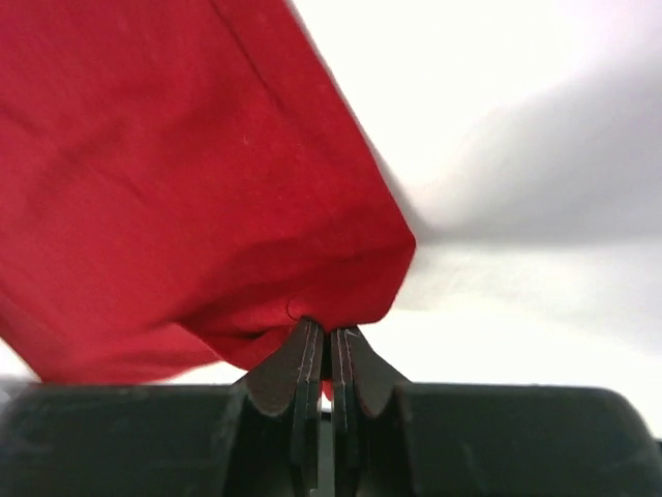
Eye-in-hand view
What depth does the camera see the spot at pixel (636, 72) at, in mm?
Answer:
Approx. 111 millimetres.
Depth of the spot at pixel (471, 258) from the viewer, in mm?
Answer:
Approx. 166 millimetres.
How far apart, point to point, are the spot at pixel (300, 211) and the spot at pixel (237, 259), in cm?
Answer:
Approx. 5.3 centimetres.
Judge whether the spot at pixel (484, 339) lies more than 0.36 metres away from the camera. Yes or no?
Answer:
No.
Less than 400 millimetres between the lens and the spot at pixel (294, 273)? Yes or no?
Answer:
Yes.
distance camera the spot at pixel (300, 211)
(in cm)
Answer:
Approx. 17.5 centimetres.
